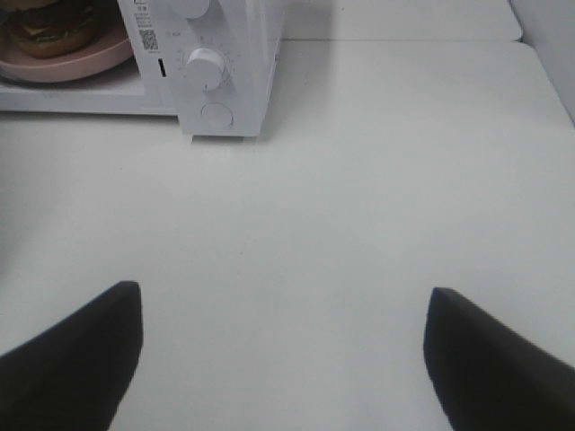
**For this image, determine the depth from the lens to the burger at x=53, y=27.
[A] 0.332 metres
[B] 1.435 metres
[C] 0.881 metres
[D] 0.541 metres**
D

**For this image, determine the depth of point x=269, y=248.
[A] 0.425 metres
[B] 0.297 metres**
A

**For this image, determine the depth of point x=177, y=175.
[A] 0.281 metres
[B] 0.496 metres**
B

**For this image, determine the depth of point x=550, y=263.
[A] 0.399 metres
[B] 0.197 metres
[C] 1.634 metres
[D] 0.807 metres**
A

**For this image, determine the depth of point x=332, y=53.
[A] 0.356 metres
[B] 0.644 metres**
B

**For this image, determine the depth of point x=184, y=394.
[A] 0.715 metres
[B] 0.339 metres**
B

